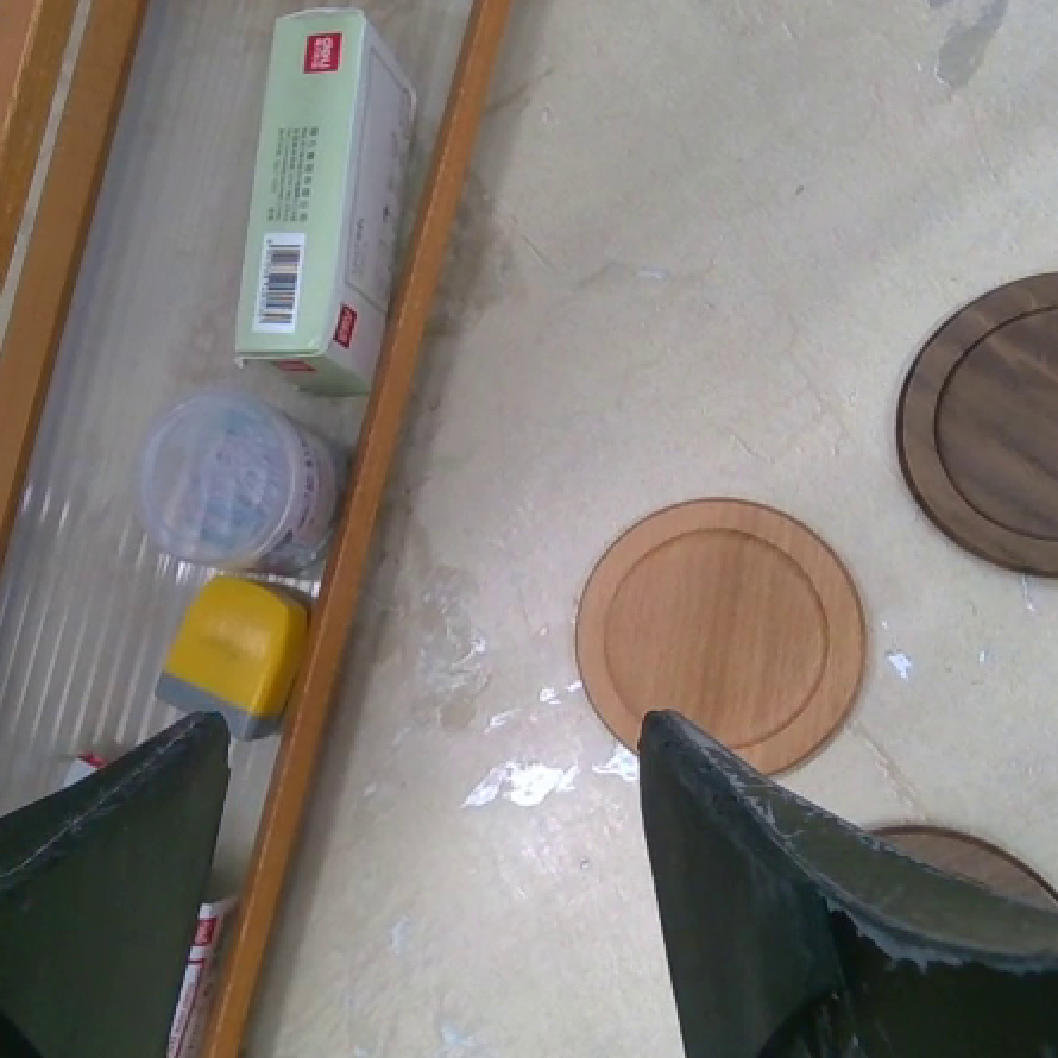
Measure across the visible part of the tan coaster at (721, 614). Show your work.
True size ≈ 8.9 cm
Opposite edges: (580, 604), (863, 657)
Apparent size = √((863 - 580)² + (657 - 604)²) = 288 px
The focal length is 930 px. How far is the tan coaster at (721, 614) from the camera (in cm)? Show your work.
Depth = focal length · true size / apparent size = 930 · 8.9 / 288 = 28.7 cm
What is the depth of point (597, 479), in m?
0.316
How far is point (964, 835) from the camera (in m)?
0.268
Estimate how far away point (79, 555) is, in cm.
38.6
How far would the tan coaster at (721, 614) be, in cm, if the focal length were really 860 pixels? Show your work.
Depth = focal length · true size / apparent size = 860 · 8.9 / 288 = 26.6 cm
